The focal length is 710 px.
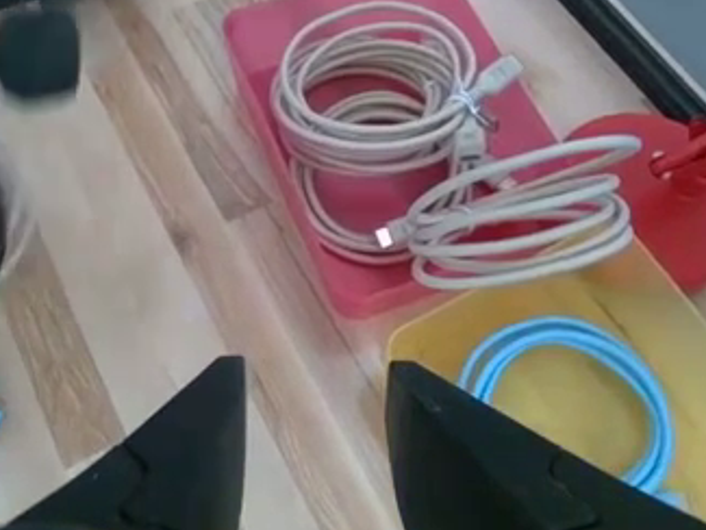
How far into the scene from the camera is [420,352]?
1.596 feet

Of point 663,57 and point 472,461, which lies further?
point 663,57

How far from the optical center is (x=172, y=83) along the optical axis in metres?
0.584

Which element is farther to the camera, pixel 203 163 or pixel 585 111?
pixel 585 111

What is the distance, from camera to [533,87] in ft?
2.024

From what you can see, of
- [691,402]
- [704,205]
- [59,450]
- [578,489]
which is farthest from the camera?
[704,205]

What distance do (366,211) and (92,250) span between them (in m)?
0.211

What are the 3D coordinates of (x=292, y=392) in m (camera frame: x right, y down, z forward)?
(-0.043, 0.088, 0.489)

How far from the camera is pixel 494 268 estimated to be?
0.423 m

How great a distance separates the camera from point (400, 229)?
511 millimetres

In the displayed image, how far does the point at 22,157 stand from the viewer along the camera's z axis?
1.773 feet

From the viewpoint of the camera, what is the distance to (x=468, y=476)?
0.076 metres

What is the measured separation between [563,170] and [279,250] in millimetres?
204

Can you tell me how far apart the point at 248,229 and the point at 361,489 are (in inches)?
8.13

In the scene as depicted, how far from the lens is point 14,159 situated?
1.768 feet

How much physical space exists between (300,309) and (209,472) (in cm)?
44.5

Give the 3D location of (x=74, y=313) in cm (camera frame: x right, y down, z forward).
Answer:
(-20.4, 3.6, 49.3)

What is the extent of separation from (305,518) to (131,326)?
180mm

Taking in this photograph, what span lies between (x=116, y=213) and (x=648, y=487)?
0.410 metres

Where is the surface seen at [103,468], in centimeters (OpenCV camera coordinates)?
(-2.5, 2.0, 6.6)

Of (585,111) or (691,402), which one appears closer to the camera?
(691,402)

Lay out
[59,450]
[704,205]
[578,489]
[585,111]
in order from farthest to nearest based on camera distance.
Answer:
[585,111] > [704,205] > [59,450] > [578,489]

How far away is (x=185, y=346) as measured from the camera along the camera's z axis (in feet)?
1.618
